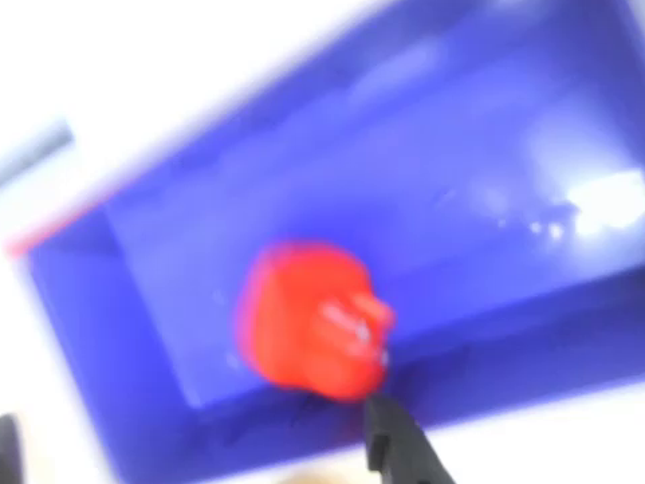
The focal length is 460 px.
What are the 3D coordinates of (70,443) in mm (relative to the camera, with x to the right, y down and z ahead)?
(-150, 120, 261)

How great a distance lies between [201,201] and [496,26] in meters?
0.15

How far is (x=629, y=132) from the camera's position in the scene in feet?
0.59

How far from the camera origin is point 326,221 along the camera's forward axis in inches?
8.52

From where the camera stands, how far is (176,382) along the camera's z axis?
0.775ft

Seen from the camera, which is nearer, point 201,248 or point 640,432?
point 640,432

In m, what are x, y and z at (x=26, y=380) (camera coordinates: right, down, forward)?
(-0.189, 0.088, 0.278)

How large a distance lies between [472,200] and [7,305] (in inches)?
11.46

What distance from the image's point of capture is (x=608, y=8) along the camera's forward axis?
0.609 feet

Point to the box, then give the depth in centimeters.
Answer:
(472, 152), 19.8 centimeters

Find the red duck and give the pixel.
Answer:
(313, 319)

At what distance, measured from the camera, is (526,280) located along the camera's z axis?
18.7 centimetres

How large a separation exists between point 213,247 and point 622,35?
0.620ft

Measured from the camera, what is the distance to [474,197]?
0.20 m

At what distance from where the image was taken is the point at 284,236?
223mm

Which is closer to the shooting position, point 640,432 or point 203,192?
point 640,432

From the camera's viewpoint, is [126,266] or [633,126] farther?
[126,266]

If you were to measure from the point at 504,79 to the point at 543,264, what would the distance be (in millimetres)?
74

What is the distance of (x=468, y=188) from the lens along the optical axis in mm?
197
